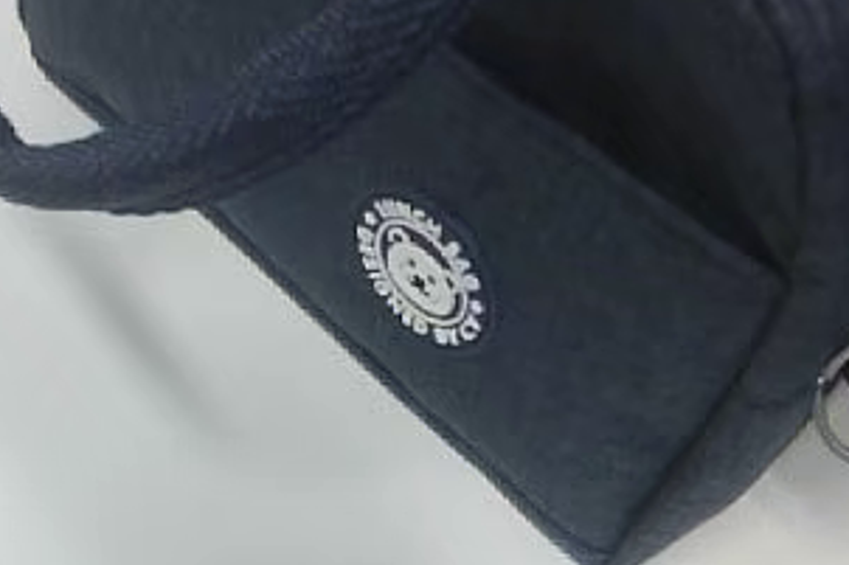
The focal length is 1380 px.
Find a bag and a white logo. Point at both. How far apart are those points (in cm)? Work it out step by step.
Bag: at (577, 164), depth ≈ 23.4 cm
White logo: at (417, 265), depth ≈ 27.9 cm
Offset across the image ≈ 3.4 cm
Depth offset = 27.9 − 23.4 = 4.5 cm
Straight-line distance = √(offset across the image² + depth offset²) = √(3.4² + 4.5²) = 5.6 cm
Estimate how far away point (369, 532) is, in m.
0.34
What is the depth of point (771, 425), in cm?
27.0
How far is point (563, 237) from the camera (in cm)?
24.9
